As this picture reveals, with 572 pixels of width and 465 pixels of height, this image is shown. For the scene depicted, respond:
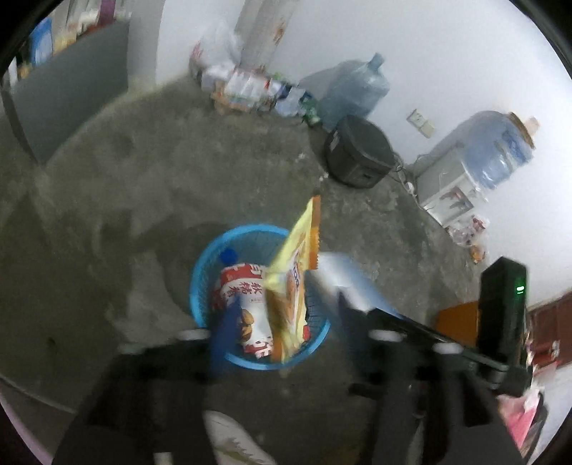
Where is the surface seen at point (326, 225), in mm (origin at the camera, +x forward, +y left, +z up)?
(735, -136, 50)

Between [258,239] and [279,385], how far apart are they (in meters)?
0.385

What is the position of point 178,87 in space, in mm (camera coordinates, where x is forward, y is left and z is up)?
(756, 497, 711)

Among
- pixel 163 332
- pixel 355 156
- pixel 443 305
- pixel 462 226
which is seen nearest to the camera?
pixel 163 332

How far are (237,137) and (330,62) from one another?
0.662 m

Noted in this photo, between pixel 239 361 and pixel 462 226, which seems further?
pixel 462 226

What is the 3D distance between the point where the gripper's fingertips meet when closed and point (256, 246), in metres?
0.311

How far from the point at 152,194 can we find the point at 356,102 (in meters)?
0.903

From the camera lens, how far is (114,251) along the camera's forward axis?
0.450m

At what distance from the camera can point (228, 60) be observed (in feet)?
2.651

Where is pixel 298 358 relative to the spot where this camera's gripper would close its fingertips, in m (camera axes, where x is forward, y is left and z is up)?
(0.199, -0.022, -0.161)

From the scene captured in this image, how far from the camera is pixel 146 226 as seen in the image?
509 mm

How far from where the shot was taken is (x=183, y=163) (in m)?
0.625

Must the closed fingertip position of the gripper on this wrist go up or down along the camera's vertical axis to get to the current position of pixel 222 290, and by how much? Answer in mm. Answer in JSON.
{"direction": "down", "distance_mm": 51}

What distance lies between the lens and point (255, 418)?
0.426m

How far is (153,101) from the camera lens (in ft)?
2.217

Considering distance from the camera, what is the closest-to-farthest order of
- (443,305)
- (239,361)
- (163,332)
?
(239,361)
(163,332)
(443,305)

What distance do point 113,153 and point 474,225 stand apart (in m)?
1.804

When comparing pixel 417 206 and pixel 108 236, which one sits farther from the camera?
pixel 417 206

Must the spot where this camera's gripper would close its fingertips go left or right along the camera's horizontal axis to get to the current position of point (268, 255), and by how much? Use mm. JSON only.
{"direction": "left", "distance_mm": 36}

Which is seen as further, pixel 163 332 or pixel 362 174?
pixel 362 174

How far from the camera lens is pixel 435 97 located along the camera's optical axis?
0.739 metres

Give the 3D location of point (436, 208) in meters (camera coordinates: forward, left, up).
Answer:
(1.007, -0.833, 0.178)

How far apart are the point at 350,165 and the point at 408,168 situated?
68.3 cm

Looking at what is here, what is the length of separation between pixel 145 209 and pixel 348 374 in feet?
2.512

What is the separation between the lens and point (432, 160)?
103.4 centimetres

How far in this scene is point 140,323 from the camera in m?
0.418
